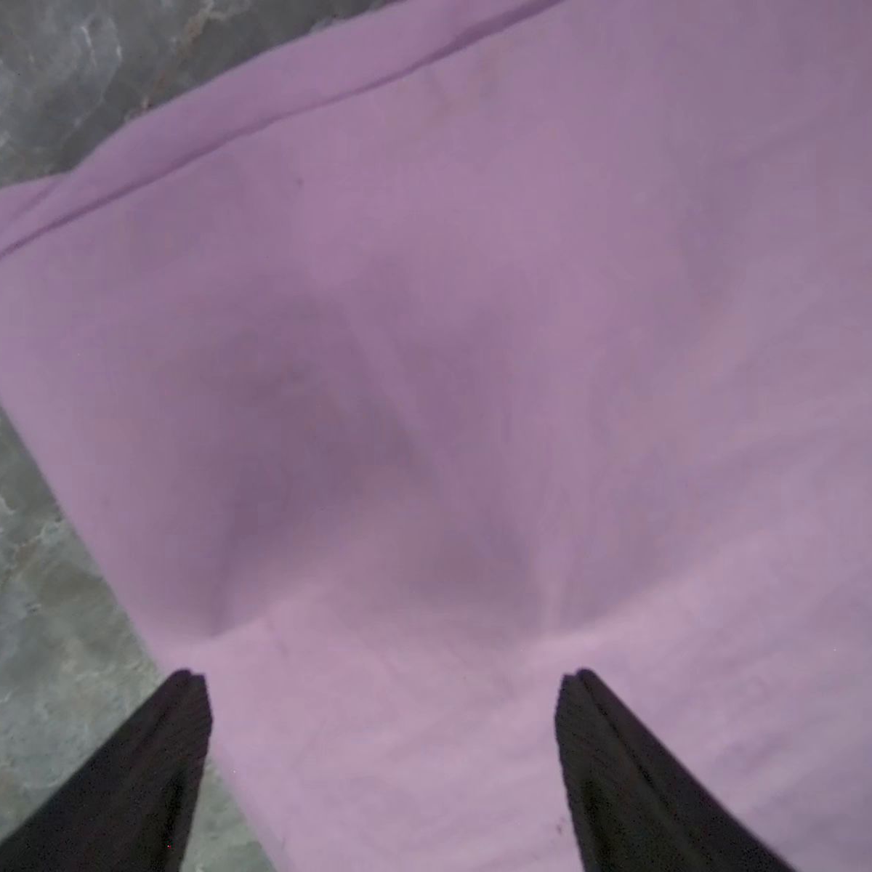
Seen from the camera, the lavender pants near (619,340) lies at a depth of 11.0 centimeters.
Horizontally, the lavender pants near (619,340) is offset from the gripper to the right.
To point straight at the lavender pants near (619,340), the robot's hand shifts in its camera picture up.
